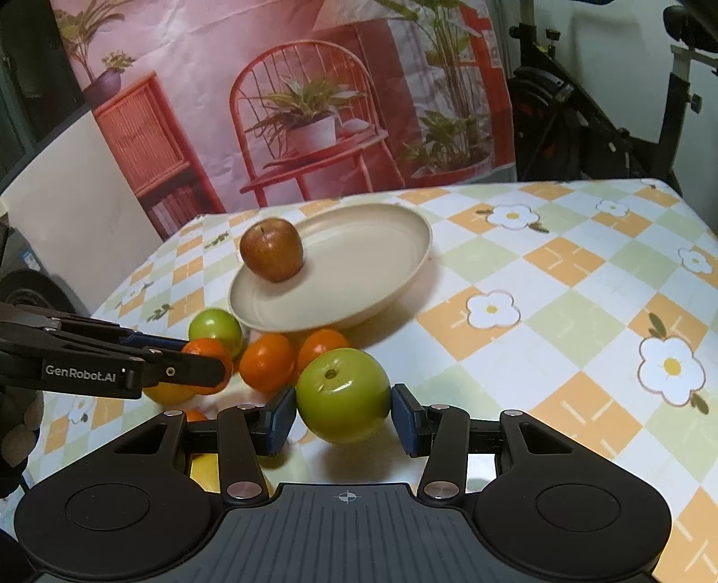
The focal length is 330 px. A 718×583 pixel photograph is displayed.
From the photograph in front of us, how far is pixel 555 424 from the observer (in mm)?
148

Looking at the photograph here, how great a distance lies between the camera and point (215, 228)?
57.3 centimetres

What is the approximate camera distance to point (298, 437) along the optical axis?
0.201m

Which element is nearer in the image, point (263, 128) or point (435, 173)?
point (263, 128)

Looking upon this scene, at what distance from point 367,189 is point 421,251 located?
774 millimetres

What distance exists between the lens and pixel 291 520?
4.8 cm

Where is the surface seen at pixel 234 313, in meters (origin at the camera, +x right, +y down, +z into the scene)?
(-0.094, -0.001, 0.278)

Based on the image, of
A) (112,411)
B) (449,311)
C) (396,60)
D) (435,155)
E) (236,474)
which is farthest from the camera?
(435,155)

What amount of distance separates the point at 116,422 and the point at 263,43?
90.4 centimetres

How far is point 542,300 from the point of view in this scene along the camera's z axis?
21.4 centimetres

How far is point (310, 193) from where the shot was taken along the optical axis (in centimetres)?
94.4

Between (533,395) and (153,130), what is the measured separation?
0.966 metres

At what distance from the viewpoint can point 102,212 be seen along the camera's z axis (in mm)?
998

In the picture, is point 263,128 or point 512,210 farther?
point 263,128

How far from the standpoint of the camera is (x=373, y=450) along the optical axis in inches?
7.04

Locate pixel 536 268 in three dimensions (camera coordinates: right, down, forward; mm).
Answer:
(157, -37, 240)

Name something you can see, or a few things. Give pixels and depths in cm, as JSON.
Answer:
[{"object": "green apple", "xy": [343, 395], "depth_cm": 13.0}]

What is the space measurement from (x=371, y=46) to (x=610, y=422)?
3.333ft
